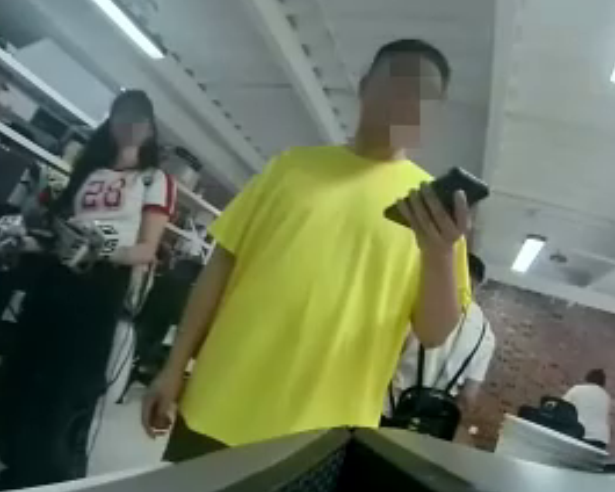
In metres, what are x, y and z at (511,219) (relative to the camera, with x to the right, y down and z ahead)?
(2.317, -0.310, 3.587)

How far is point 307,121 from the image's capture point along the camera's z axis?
3.54 metres

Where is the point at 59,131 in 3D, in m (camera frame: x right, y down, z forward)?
(-2.394, -1.083, 2.986)

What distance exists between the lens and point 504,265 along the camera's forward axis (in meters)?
4.61

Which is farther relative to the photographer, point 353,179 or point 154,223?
point 154,223

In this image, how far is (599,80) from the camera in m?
1.54

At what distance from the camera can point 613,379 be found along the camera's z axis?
342.8cm

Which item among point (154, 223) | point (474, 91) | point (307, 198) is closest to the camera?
point (307, 198)

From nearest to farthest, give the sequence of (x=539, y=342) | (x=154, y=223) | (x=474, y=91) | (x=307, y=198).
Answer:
(x=307, y=198)
(x=154, y=223)
(x=474, y=91)
(x=539, y=342)

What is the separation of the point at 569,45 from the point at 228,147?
156.47 inches

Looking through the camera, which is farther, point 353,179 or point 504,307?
point 504,307

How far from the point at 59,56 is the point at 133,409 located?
348.7 centimetres

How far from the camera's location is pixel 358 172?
2.428 ft

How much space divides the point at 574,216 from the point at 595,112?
1.56 meters

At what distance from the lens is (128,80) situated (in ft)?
11.07

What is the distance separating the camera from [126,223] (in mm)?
1156

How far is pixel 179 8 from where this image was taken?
2520 mm

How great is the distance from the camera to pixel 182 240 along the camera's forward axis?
4.14 metres

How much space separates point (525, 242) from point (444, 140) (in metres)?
1.34

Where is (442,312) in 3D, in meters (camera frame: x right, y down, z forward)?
(0.245, 0.123, 0.605)

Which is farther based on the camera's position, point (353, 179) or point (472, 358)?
point (472, 358)

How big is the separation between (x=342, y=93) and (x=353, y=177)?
2445mm

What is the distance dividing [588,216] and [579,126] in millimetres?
1378
